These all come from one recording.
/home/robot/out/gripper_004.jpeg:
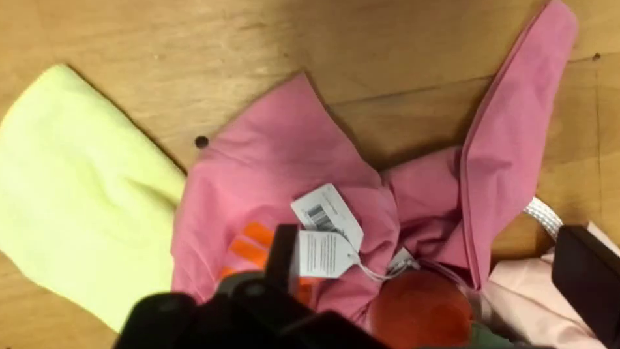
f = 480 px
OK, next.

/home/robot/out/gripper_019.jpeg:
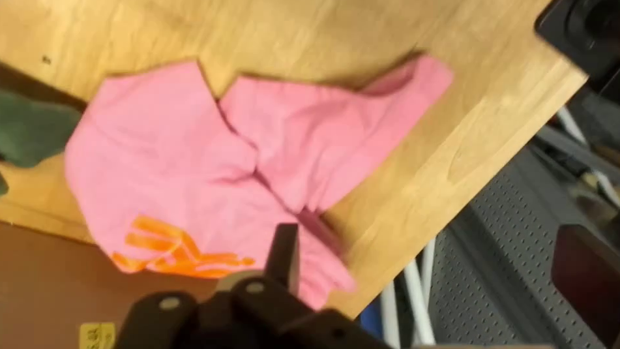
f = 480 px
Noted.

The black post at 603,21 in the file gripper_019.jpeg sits thirty-four centimetres from the camera.
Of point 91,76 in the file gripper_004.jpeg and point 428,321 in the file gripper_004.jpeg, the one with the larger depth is point 91,76 in the file gripper_004.jpeg.
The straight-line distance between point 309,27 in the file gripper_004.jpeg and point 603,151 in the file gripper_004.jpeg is twenty-four centimetres.
